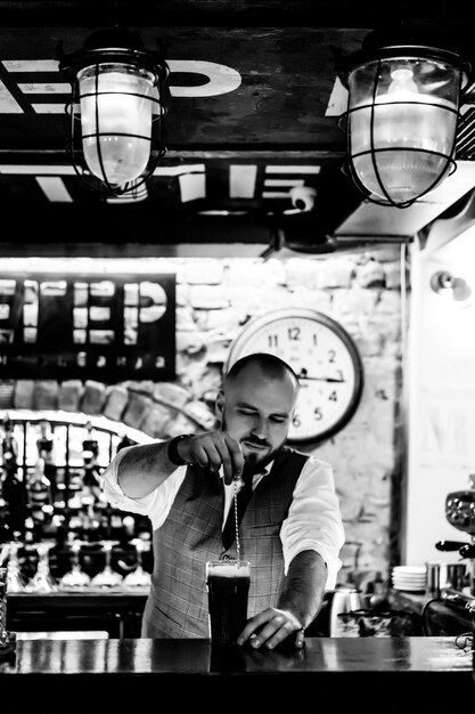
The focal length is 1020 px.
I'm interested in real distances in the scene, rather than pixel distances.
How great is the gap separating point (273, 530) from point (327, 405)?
7.85 feet

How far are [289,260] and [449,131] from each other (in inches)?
129

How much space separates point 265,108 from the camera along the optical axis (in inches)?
153

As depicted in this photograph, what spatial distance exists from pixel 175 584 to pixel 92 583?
236 centimetres

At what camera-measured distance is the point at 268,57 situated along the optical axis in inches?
130

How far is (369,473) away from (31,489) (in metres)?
1.96

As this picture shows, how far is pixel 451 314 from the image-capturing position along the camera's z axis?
19.0 ft

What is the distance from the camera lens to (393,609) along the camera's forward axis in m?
5.32

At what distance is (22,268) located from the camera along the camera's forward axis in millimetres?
6008

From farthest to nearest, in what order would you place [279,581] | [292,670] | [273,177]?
1. [273,177]
2. [279,581]
3. [292,670]

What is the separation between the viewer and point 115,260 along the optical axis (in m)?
6.01

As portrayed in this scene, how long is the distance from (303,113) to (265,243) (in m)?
1.78

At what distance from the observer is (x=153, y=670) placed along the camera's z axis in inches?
98.9

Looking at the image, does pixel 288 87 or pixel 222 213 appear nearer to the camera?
pixel 288 87

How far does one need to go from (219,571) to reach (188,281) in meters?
3.47

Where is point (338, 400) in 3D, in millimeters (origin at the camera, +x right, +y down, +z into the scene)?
(584, 253, 5891)

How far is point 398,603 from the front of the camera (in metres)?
5.32

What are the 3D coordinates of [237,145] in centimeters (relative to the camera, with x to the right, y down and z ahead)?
(0, -89, 430)

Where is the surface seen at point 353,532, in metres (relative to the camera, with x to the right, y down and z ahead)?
(0.68, 1.02, 5.96)

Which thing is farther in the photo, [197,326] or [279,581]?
[197,326]

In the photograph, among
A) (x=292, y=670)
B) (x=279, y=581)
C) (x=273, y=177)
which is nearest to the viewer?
(x=292, y=670)

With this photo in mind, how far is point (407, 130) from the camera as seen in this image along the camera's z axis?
106 inches
